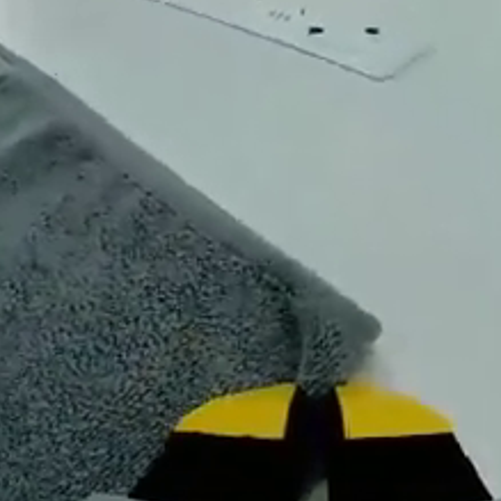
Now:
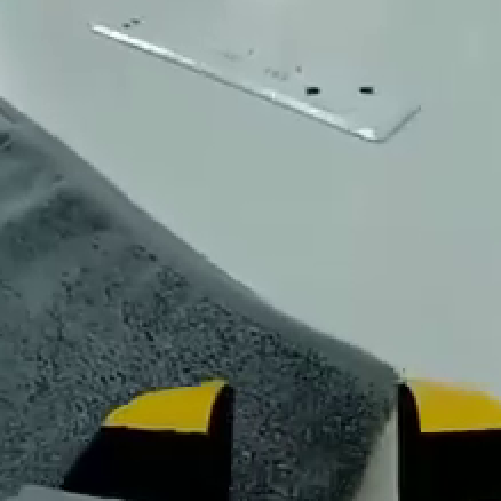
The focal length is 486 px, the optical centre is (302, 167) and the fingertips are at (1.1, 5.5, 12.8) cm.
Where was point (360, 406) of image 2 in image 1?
[335, 345]
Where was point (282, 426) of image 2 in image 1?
[260, 365]
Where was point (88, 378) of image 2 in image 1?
[57, 306]
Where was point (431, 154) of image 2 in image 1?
[437, 93]
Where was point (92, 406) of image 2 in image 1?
[57, 335]
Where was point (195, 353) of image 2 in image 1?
[173, 282]
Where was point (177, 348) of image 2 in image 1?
[153, 277]
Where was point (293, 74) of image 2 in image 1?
[297, 15]
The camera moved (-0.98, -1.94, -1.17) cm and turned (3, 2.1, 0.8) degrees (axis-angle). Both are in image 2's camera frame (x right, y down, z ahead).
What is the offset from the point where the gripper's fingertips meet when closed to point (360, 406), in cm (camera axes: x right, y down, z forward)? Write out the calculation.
Match in image 1: (335, 345)
Lens distortion: too large to triangulate
Depth by eye ≈ 13.9 cm
Right of the camera ≈ 1.8 cm
Down from the camera ≈ 7.5 cm
From the fingertips = (right, down, depth) − fingertips = (1.8, 7.5, 13.9) − (1.1, 5.5, 12.8) = (0.7, 2.0, 1.1) cm
Between the fingers? no
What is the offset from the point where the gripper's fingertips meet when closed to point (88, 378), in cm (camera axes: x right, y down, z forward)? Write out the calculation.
Match in image 1: (57, 306)
Lens distortion: large, but it has little effect on this depth
With the camera's turn undone = (57, 306) rotated by (-3, -2.1, -0.8) degrees = (32, 341)
Shift in x = 32 − 88 = -56 px
Pixels from centre = 32 − 302 = -270 px
Depth = (focal length × move right − pixels from centre × move ahead) ÷ shift = (486 × (-0.98) − (-270) × (-1.17)) ÷ (-56) = (-476.28 − 315.9) ÷ (-56) = -792.18 ÷ (-56) = 14.1 cm
Right of the camera ≈ -7.2 cm
Down from the camera ≈ 7.1 cm
From the fingertips = (right, down, depth) − fingertips = (-7.2, 7.1, 14.1) − (1.1, 5.5, 12.8) = (-8.3, 1.6, 1.3) cm
Between the fingers? no
